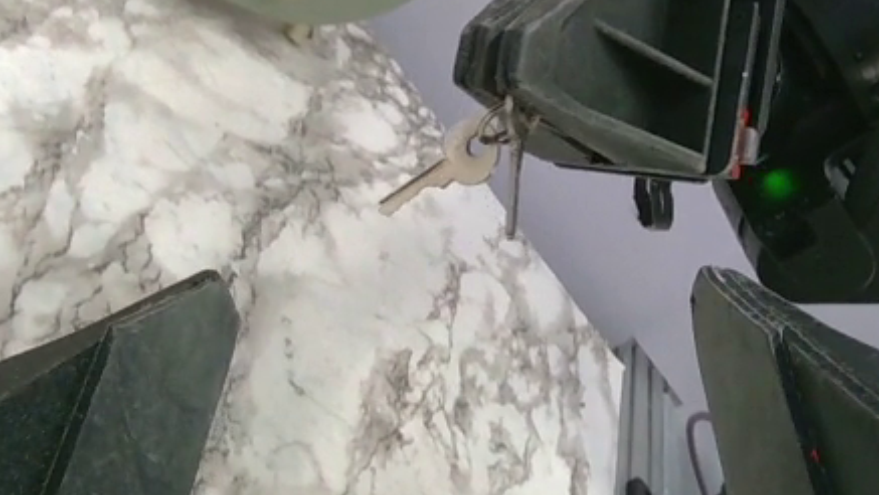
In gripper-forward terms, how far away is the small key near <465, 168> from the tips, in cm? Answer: 3.0
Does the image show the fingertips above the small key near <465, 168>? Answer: no
